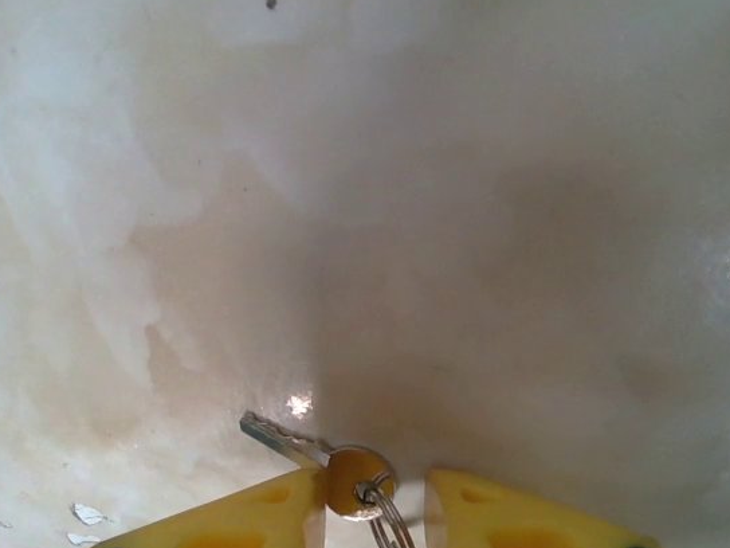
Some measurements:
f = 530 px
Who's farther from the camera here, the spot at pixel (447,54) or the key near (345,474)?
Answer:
key near (345,474)
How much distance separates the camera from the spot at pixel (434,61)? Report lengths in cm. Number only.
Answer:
6.5
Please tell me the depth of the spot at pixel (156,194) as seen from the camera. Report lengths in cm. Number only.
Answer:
8.4
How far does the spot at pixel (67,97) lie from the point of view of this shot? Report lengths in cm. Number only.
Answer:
8.2
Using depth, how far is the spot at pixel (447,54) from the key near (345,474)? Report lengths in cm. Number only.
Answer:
6.9
